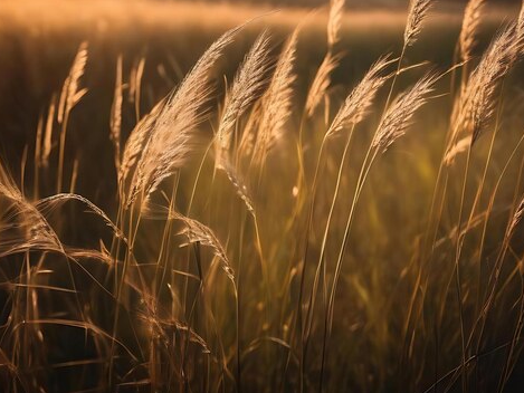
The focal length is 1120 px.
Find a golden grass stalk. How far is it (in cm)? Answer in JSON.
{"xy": [177, 125], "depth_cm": 77.2}
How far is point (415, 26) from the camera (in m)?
0.88
